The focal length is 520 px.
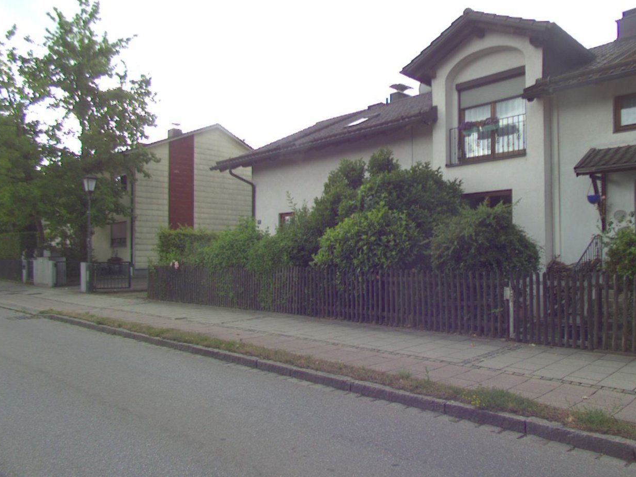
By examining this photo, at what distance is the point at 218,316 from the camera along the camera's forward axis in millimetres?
11642

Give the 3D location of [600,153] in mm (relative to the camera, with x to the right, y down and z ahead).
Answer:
(5914, -1734, 10397)

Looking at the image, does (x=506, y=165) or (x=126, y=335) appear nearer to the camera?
(x=126, y=335)

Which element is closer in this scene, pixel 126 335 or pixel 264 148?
pixel 126 335

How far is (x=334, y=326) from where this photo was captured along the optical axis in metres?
9.58

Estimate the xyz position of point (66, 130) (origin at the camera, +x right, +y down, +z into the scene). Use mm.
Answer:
(-12557, -5258, 27149)

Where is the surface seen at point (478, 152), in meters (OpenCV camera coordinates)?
(4.18, -2.16, 13.15)

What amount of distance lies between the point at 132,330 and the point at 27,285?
1784 centimetres

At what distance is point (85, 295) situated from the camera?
755 inches

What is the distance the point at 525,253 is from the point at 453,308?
1.48 meters

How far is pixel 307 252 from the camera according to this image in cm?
1181

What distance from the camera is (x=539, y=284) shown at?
7112 millimetres

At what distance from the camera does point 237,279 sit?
1272 cm

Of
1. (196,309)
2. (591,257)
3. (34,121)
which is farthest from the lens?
(34,121)

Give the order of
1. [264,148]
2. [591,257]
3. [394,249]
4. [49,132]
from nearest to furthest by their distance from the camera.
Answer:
[394,249] < [591,257] < [264,148] < [49,132]

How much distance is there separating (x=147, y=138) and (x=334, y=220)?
15793 millimetres

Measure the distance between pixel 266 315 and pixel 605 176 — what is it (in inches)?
309

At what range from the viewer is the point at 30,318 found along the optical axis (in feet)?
43.6

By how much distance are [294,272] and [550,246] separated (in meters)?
5.76

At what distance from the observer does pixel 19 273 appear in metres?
25.8

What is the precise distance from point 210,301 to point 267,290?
7.73 feet

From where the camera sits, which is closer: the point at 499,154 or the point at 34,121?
the point at 499,154

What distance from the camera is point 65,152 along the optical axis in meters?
26.7
